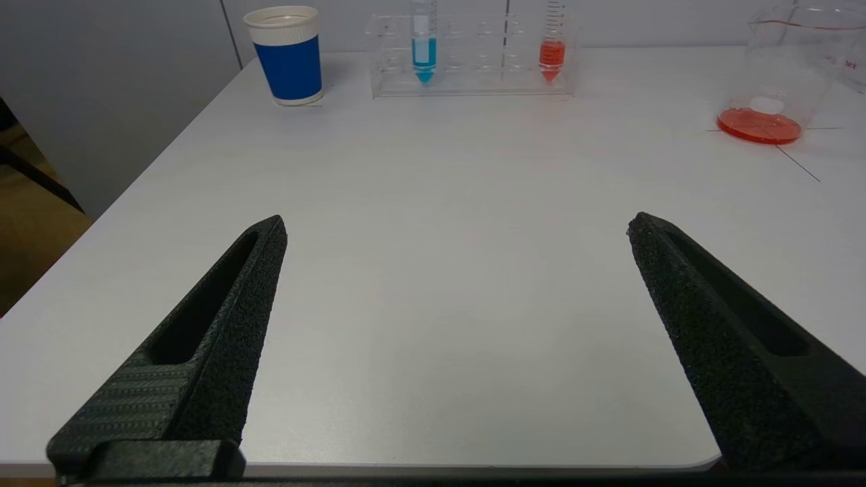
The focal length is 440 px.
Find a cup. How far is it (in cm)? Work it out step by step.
Location: (284, 26)
Edge pixels: (259, 57), (319, 54)
Size in pixels = √((319 - 259)² + (57 - 54)²) = 60 px
Real size ≈ 6.5 cm
Distance = focal length × real size / size in pixels = 440 × 6.5 / 60 = 47.7 cm
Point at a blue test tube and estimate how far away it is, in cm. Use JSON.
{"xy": [419, 63], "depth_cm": 51.4}
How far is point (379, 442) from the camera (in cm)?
21.6
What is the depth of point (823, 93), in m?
0.392
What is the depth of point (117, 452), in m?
0.060
